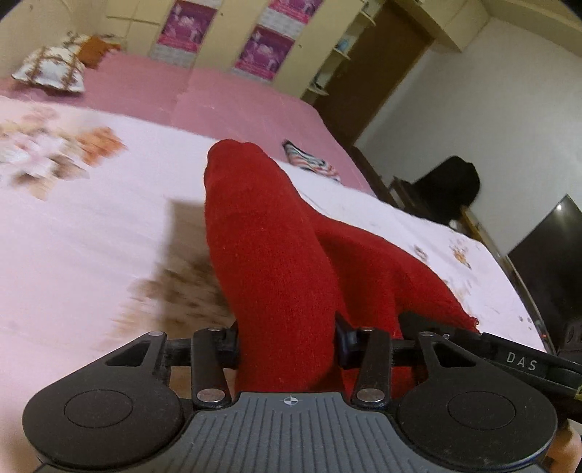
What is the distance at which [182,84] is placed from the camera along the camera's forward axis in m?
1.213

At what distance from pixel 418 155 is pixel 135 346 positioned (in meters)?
3.109

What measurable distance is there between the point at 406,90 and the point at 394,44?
0.647m

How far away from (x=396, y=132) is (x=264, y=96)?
206.8 cm

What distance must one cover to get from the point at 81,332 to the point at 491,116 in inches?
116.90

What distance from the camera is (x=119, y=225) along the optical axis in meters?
0.223

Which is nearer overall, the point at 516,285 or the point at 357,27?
the point at 516,285

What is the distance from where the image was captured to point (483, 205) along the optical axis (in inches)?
76.94

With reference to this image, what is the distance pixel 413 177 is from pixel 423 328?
2.920 meters

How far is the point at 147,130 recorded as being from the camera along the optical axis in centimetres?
33.2

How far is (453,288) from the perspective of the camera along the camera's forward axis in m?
0.509

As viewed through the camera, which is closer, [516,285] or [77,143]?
[77,143]

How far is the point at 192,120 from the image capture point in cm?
88.5

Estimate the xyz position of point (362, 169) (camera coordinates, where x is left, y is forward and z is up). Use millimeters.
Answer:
(-869, 3223, 1030)

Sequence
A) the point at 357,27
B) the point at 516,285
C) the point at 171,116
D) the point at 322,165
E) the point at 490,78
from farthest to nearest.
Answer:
1. the point at 357,27
2. the point at 490,78
3. the point at 516,285
4. the point at 322,165
5. the point at 171,116

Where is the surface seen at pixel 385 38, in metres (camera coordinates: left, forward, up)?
(-1.031, 2.216, 2.386)

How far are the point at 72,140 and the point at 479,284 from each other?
2.937 feet

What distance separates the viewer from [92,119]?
11.18 inches

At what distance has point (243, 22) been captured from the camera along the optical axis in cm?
162.1

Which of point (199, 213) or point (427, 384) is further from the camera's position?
point (199, 213)

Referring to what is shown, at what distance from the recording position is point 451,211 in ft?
6.810

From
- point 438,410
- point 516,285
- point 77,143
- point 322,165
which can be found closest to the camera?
point 438,410

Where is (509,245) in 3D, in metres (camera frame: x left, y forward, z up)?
(-1.784, 1.717, 0.054)
